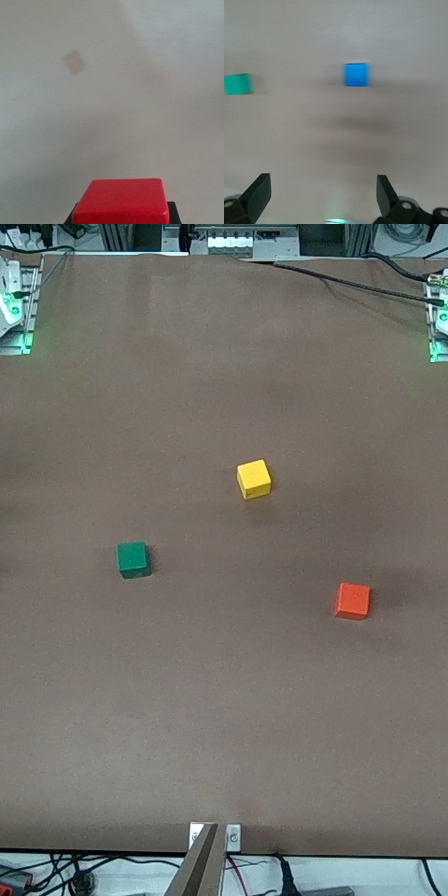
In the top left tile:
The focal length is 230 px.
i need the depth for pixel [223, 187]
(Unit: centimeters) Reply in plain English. 37.5 cm or so.
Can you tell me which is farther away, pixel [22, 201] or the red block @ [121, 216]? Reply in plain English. Looks like pixel [22, 201].
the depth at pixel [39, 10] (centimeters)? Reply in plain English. I'd say 33.9 cm.
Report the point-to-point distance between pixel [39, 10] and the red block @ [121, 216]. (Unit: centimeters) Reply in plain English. Roughly 31.1 cm.
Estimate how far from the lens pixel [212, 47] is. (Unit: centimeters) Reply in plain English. About 33.7 cm from the camera.
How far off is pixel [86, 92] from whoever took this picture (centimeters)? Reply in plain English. 35.6 cm.
